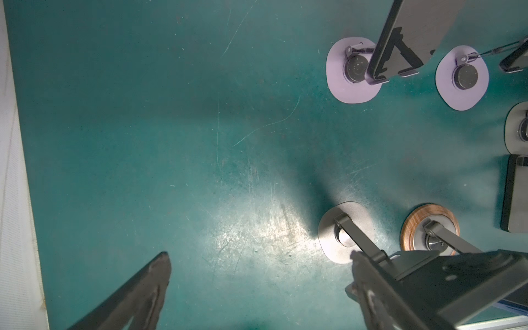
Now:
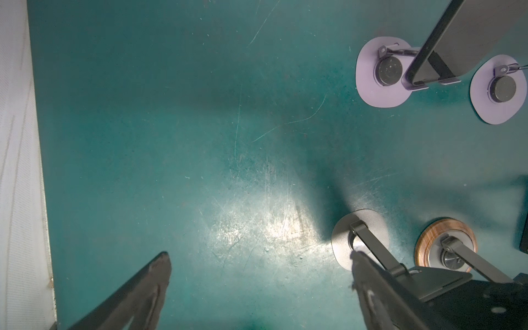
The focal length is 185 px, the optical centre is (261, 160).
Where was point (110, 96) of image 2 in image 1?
[92, 114]
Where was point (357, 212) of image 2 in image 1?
[341, 205]
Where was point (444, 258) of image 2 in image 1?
[428, 243]
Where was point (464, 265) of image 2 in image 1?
[448, 247]
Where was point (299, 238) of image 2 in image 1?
[287, 236]
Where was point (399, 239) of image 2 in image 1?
[383, 228]
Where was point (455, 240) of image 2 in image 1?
[436, 224]
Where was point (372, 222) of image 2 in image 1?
[356, 214]
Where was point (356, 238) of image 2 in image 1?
[341, 230]
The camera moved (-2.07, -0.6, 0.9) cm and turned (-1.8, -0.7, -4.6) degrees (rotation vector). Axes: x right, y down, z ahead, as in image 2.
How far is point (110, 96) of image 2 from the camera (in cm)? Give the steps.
Match in image 1: (92, 114)
Lens distortion: small
Without the rotation = (92, 114) rotated by (1.8, 0.7, 4.6) degrees = (99, 95)
Shift in x = 99 - 110 = -11 px
Pixels from centre = 99 - 261 = -162 px
Depth = (focal length · move right - pixels from centre · move ahead) / shift = (185 · (-2.07) - (-162) · 0.9) / (-11) = (-382.95 - (-145.8)) / (-11) = -237.15 / (-11) = 21.6 cm
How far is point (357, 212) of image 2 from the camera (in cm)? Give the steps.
Match in image 1: (341, 205)
Lens distortion: small
Without the rotation = (341, 205) rotated by (1.8, 0.7, 4.6) degrees = (339, 205)
Shift in x = 339 - 357 = -18 px
Pixels from centre = 339 - 261 = 78 px
Depth = (focal length · move right - pixels from centre · move ahead) / shift = (185 · (-2.07) - 78 · 0.9) / (-18) = (-382.95 - 70.2) / (-18) = -453.15 / (-18) = 25.2 cm
